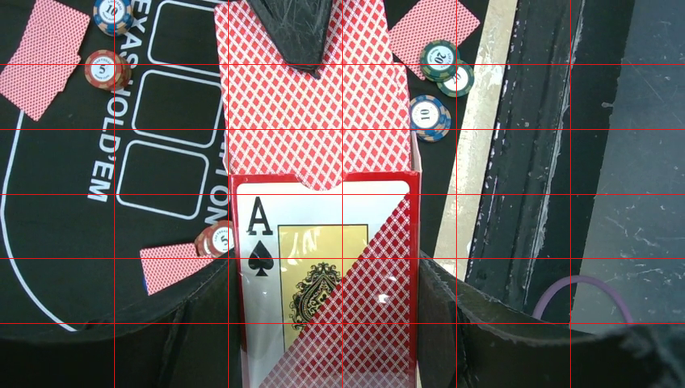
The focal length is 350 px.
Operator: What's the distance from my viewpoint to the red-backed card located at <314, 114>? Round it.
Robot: I'd estimate 12 cm.
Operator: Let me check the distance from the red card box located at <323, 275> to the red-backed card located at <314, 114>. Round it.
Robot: 5 cm
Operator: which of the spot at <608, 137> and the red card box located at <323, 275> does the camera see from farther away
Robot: Probably the spot at <608, 137>.
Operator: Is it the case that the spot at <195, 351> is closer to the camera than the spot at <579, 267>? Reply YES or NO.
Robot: YES
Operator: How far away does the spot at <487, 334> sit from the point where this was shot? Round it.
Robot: 7 cm from the camera.
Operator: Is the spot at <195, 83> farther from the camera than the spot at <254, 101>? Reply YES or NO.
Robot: YES
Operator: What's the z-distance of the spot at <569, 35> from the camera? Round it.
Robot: The depth is 36 cm.
